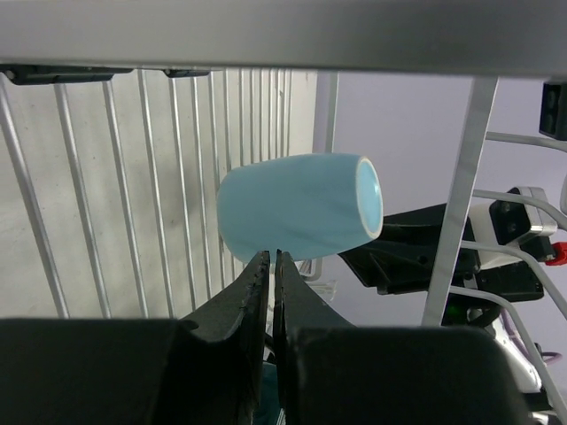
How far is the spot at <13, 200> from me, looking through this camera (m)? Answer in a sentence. Along the camera's viewing axis, the spot at <13, 200> is 0.16 metres out.
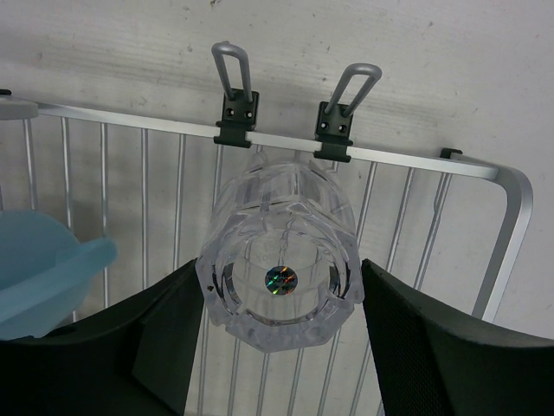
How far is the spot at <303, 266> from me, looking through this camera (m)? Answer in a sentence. Along the camera's viewing axis, the spot at <303, 266> is 0.13 metres out.
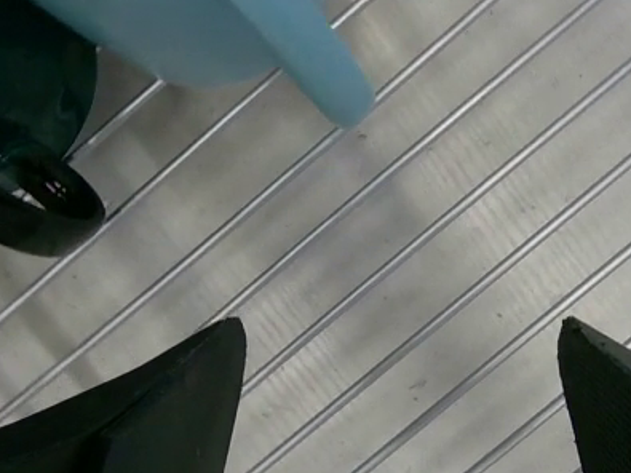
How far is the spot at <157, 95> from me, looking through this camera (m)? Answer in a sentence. Along the camera's viewing axis, the spot at <157, 95> is 0.26 metres out.
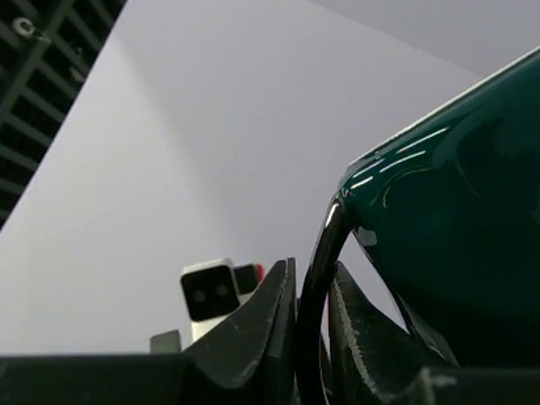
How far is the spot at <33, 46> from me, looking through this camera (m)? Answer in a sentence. Along the camera's viewing axis, the spot at <33, 46> is 2.63 metres out.
